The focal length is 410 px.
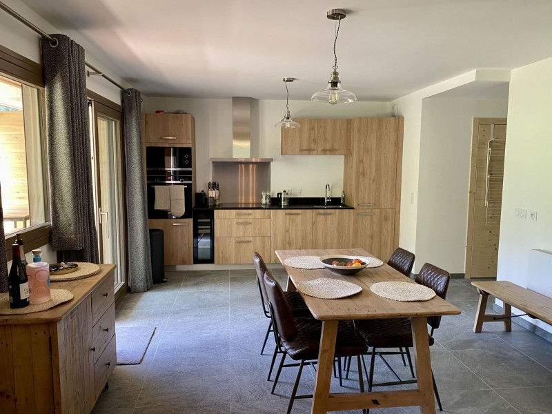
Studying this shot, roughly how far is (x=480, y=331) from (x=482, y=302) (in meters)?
0.28

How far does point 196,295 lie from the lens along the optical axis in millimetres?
4785

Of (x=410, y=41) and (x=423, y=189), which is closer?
(x=410, y=41)

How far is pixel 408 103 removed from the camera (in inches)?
223

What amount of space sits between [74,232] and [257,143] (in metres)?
3.73

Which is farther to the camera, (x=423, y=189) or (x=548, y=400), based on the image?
(x=423, y=189)

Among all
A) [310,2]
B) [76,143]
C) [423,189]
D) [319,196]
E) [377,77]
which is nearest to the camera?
[310,2]

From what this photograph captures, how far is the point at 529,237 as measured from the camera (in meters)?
3.89

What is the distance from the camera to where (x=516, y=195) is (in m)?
4.05

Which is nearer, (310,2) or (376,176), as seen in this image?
(310,2)

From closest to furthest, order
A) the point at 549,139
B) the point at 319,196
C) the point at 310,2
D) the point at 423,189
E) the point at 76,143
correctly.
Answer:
the point at 310,2, the point at 76,143, the point at 549,139, the point at 423,189, the point at 319,196

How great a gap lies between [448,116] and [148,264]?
4.27 m

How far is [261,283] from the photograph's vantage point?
9.71 ft

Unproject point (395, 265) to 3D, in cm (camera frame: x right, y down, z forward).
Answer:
(103, 51, 352)

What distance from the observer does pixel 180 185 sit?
18.6ft

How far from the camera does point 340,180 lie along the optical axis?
645cm

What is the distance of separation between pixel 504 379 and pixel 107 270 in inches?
116

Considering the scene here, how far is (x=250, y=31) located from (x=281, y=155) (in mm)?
3394

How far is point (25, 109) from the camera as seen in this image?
8.96 ft

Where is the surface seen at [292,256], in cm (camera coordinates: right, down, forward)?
(15, 43, 354)

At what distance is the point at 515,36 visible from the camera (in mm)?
3021

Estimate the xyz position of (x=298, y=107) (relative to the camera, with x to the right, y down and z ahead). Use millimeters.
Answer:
(343, -1525, 6207)

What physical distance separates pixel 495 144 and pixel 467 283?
189cm
